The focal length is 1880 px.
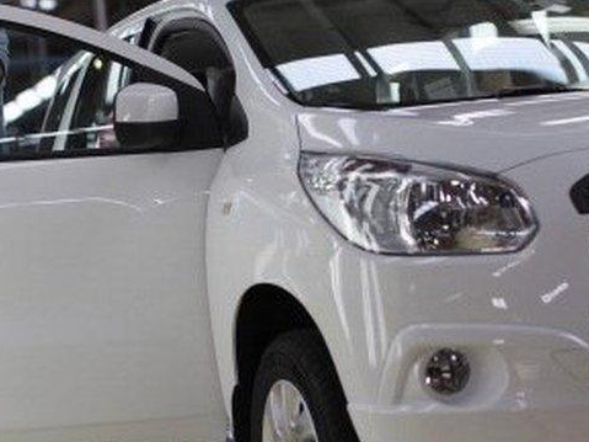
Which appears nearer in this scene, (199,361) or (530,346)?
(530,346)

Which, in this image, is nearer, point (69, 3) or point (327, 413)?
point (327, 413)

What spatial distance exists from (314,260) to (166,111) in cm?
73

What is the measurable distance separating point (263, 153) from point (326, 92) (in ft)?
0.75

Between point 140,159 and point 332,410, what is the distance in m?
0.95

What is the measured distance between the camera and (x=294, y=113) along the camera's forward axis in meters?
4.16

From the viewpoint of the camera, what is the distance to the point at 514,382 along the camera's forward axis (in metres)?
3.60

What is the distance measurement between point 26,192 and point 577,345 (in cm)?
154

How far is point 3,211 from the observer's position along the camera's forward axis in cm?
451

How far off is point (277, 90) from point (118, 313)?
663 millimetres

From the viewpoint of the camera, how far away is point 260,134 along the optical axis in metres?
4.28

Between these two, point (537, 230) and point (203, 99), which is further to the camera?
point (203, 99)

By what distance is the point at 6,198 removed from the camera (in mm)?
4518

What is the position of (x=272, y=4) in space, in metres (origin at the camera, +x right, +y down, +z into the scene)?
(-0.06, -0.55, 4.83)

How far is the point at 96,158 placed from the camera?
454 cm

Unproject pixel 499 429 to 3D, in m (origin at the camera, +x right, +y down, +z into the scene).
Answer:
(0.40, 0.40, 3.62)

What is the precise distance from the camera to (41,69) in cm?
593

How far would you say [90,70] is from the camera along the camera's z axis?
18.4 feet

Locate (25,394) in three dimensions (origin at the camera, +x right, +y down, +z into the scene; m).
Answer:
(-0.64, 0.41, 4.49)

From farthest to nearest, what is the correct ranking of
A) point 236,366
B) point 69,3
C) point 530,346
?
point 69,3 → point 236,366 → point 530,346

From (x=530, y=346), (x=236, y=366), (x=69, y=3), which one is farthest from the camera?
(x=69, y=3)

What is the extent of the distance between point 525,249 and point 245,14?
4.59 feet

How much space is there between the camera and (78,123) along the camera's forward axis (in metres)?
5.55
